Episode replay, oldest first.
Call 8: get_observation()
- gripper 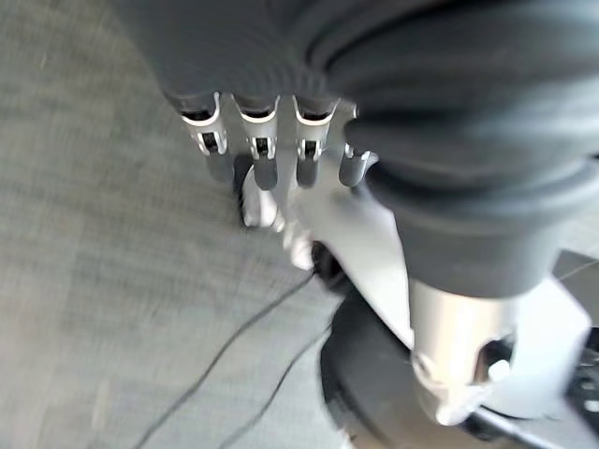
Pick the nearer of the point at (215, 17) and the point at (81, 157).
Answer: point at (215, 17)
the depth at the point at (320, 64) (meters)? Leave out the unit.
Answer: 0.071
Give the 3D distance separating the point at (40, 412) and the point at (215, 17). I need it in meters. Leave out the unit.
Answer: 1.057
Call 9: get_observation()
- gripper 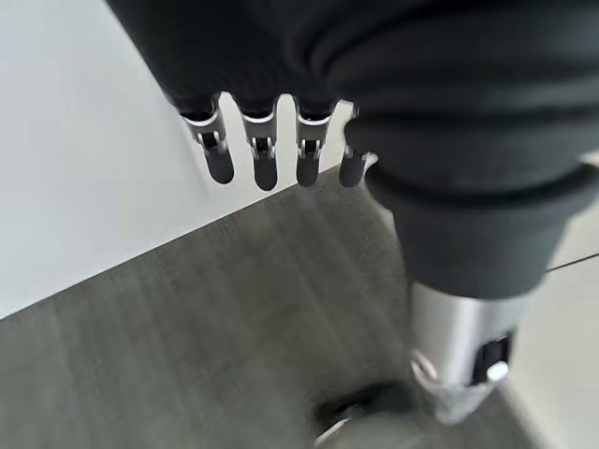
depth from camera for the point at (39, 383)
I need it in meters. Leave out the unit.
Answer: 0.515
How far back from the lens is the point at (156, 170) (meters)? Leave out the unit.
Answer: 0.478
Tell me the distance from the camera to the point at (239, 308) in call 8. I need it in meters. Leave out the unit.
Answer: 0.775
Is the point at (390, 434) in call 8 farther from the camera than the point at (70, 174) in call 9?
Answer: nope
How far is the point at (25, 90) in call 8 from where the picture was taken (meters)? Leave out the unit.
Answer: 0.602
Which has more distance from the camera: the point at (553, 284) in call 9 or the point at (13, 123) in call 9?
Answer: point at (553, 284) in call 9
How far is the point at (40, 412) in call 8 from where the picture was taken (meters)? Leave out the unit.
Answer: 0.739
